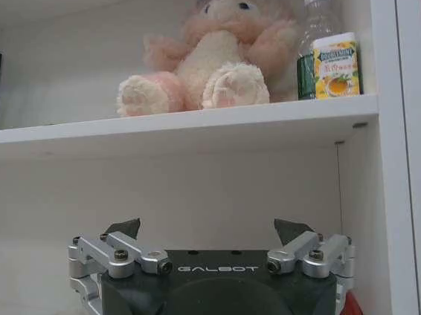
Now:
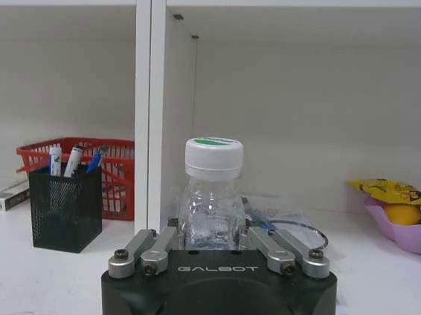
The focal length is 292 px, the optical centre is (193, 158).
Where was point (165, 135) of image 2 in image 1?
out of view
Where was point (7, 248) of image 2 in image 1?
out of view
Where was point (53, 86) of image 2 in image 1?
[176, 206]
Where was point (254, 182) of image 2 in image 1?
out of view
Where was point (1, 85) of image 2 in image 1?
[114, 206]
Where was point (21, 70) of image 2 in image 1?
[139, 190]
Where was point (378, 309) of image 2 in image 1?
out of view
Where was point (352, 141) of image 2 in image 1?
out of view
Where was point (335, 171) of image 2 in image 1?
out of view
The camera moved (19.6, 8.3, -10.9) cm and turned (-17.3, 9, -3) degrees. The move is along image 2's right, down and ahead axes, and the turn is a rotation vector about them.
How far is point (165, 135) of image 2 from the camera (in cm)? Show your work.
Same point in image 1: out of view, so can't triangulate
Estimated depth ≈ 40.1 cm
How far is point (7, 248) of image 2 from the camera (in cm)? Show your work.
Same point in image 1: out of view, so can't triangulate
Estimated depth ≈ 40.4 cm
